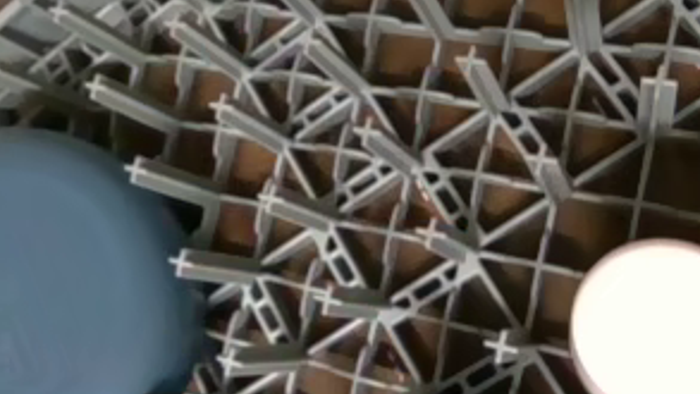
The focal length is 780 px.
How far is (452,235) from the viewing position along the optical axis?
1.164ft

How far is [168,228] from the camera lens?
397 millimetres

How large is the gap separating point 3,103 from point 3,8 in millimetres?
73

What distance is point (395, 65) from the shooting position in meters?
0.430

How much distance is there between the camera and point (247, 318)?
43.0 centimetres

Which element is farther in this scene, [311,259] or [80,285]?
[311,259]

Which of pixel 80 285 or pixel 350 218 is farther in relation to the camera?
pixel 350 218

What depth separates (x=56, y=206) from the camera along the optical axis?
374 mm

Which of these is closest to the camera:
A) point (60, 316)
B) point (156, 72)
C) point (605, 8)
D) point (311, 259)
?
point (60, 316)

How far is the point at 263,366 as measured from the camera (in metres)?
0.362

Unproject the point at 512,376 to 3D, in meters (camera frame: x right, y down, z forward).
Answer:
(0.077, 0.086, 0.379)

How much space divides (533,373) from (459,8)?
0.636ft

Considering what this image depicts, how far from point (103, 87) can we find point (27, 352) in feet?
0.451

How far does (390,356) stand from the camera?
40.6 cm

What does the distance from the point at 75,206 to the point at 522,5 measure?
0.816 ft

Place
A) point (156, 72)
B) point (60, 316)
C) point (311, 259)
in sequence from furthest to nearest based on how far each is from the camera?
1. point (156, 72)
2. point (311, 259)
3. point (60, 316)

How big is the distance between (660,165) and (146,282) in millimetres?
253

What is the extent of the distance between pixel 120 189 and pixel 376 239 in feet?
0.444

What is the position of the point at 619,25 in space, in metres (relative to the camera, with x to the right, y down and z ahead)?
(0.131, -0.084, 0.385)

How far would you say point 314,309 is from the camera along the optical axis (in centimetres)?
41.5

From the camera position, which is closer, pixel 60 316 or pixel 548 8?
pixel 60 316

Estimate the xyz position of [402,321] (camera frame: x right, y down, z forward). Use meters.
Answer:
(0.026, 0.064, 0.403)

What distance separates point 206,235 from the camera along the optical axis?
446mm
